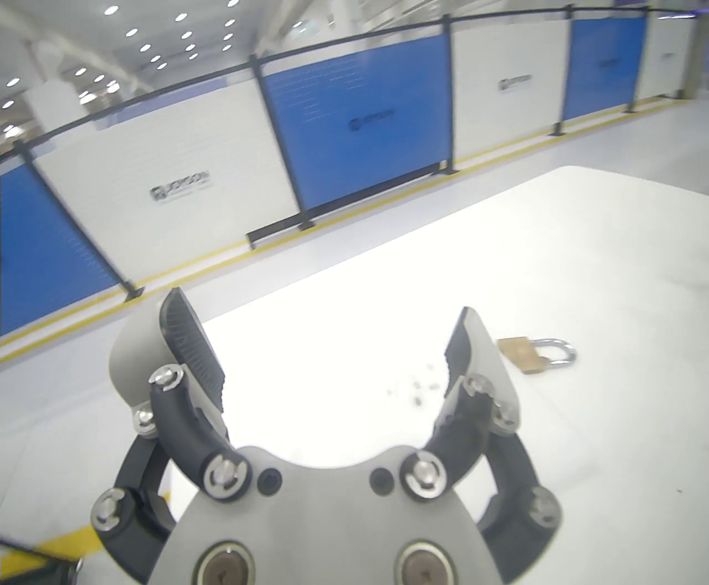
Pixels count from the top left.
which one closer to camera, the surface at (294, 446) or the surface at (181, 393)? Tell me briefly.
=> The closer one is the surface at (181, 393).
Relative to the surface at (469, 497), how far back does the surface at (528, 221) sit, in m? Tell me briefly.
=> The surface at (528, 221) sits 0.286 meters further back.
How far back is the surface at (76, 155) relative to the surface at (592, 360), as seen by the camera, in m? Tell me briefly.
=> It's 1.230 meters deeper.
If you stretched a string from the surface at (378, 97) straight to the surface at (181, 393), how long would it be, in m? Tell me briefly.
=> About 2.394 meters, straight-line.
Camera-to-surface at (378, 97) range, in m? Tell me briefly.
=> Close to 1.909 meters.
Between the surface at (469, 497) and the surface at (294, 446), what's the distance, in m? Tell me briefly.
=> 0.165 meters or so.
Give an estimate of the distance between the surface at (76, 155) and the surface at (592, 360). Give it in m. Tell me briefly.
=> About 2.421 meters apart.
